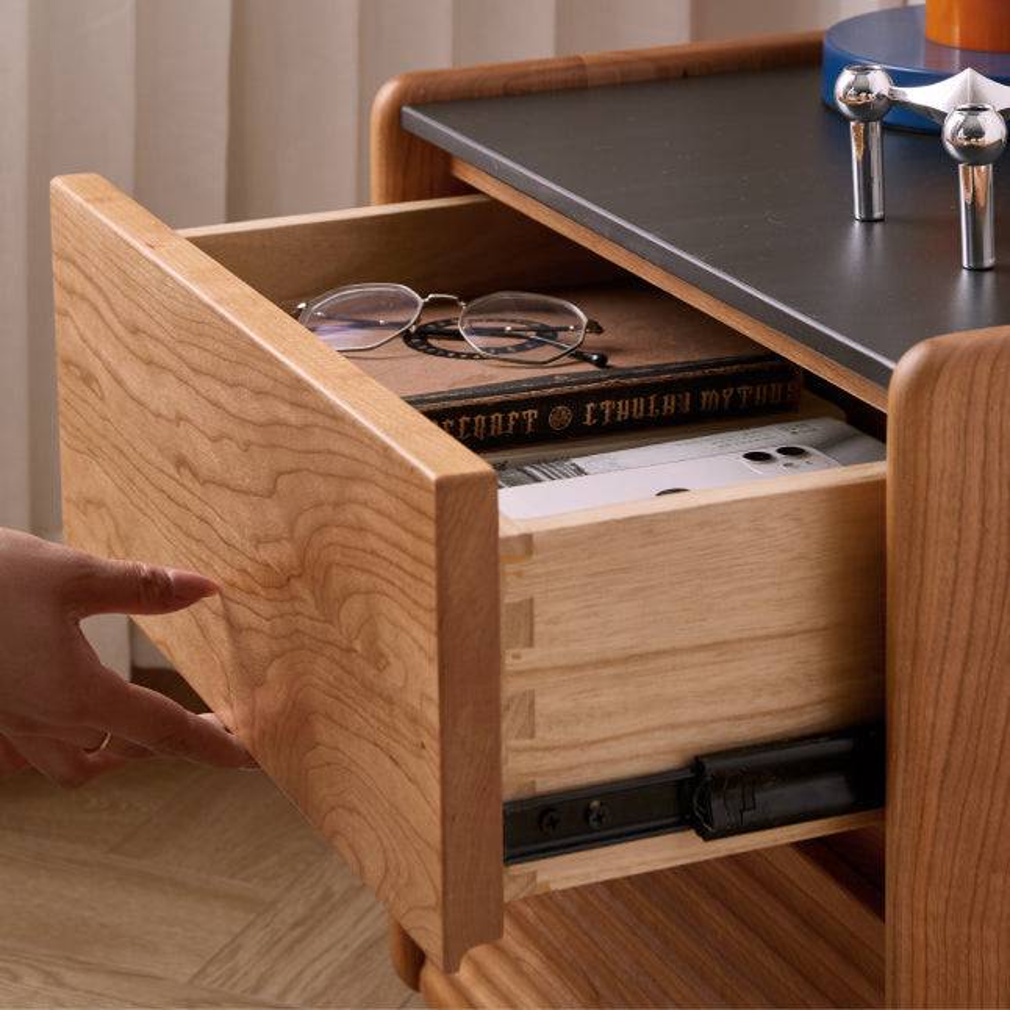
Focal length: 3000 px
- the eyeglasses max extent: 0.14 meters
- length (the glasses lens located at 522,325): 0.06 meters
